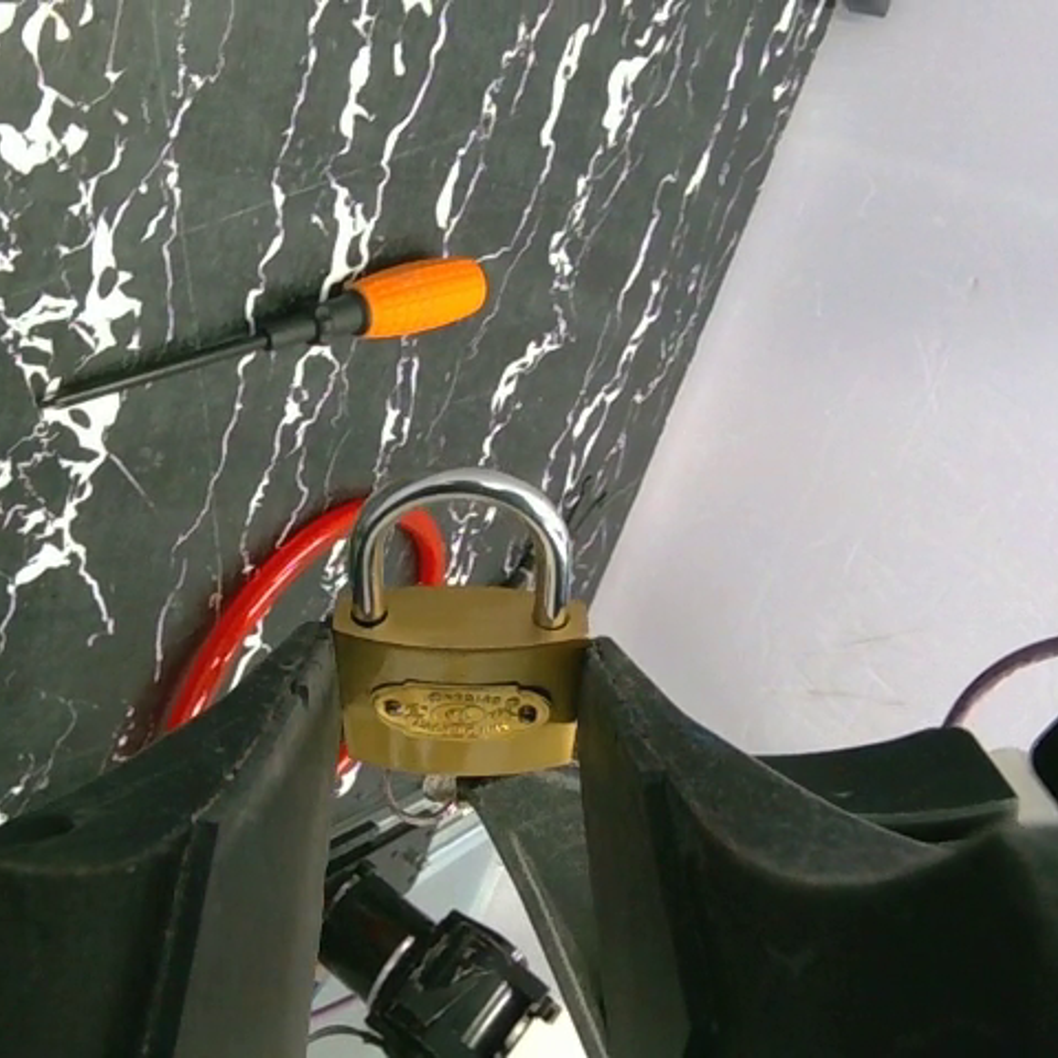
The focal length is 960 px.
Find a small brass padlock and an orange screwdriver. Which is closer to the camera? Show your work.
Small brass padlock: pixel (452, 655), depth ≈ 13.1 cm
Orange screwdriver: pixel (422, 296), depth ≈ 36.6 cm
Compare the depths: 13.1 < 36.6
Answer: small brass padlock
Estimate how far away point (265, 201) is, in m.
0.313
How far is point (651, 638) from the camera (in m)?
0.755
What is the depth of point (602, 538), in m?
0.710
